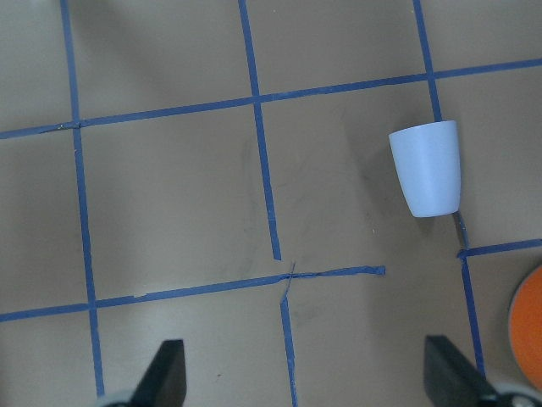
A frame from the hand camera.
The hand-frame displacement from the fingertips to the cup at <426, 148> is 16.1 cm to the right, 9.1 cm up and 30.4 cm forward.
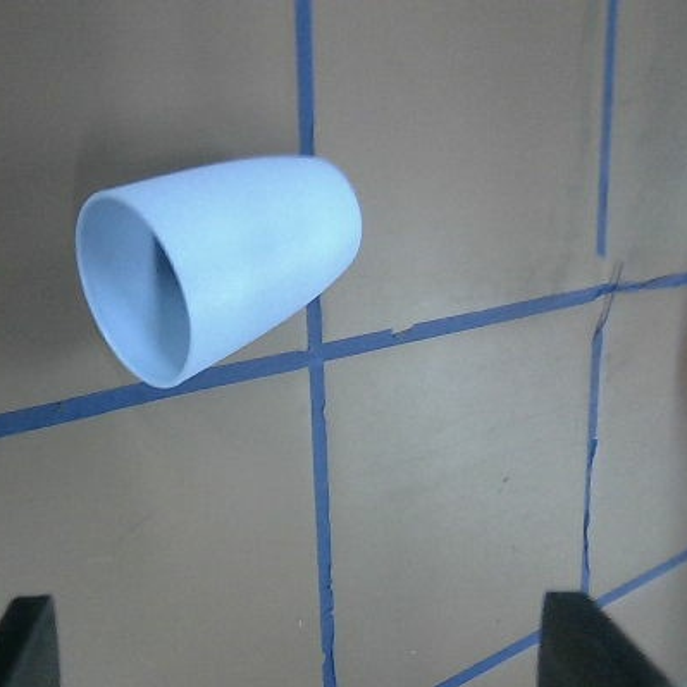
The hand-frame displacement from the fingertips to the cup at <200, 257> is 2.9 cm to the left, 6.5 cm up and 14.6 cm forward.
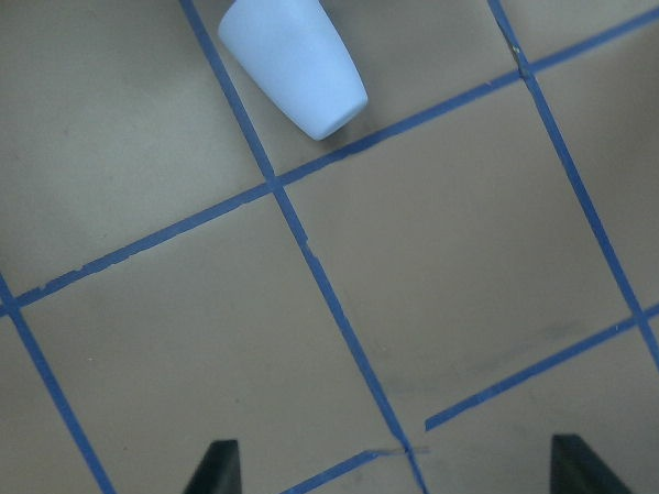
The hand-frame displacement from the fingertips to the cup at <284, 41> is 6.7 cm to the left, 20.3 cm up and 24.7 cm forward.
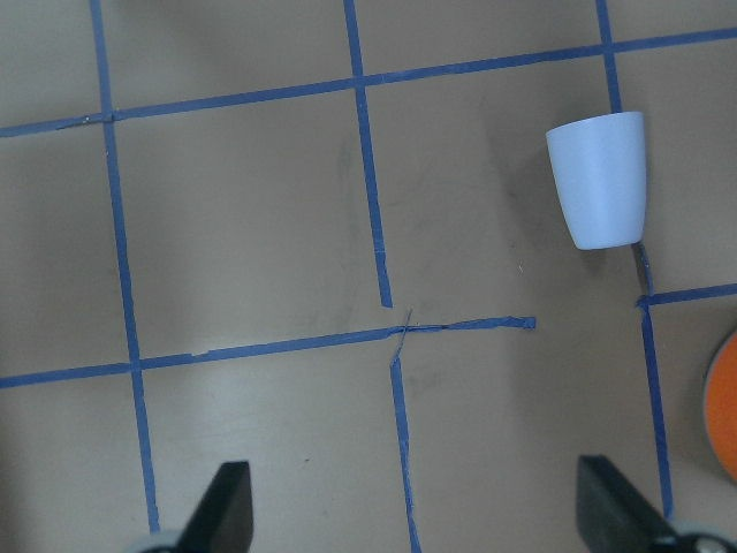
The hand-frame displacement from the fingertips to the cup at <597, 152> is 16.9 cm to the right, 13.1 cm up and 29.1 cm forward.
